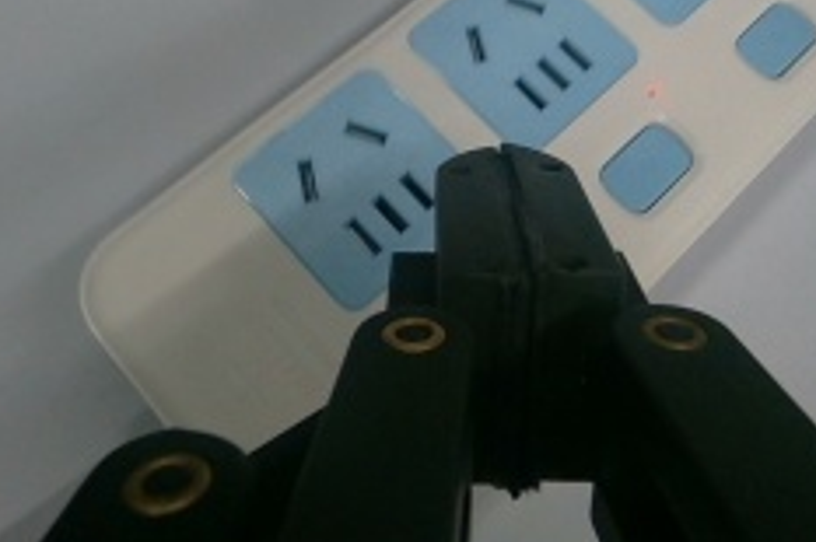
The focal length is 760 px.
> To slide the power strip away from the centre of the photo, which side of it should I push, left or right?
left
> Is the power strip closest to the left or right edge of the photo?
right
